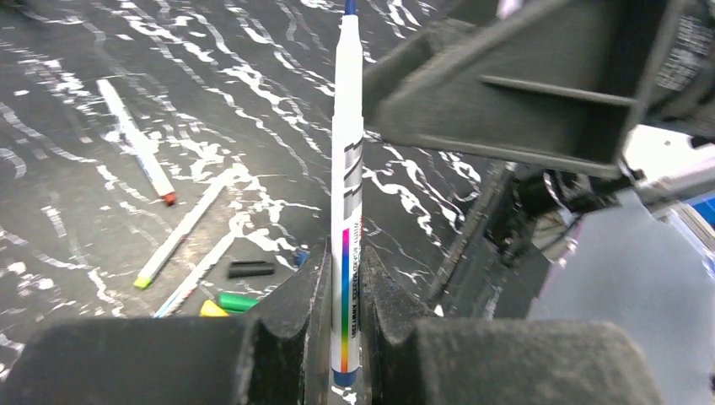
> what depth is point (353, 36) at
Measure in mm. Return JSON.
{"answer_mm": 108}
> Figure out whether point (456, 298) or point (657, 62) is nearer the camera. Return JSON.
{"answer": "point (657, 62)"}
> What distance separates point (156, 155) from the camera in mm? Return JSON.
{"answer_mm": 330}
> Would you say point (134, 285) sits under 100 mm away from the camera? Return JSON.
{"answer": false}
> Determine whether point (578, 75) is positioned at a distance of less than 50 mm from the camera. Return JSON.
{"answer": false}
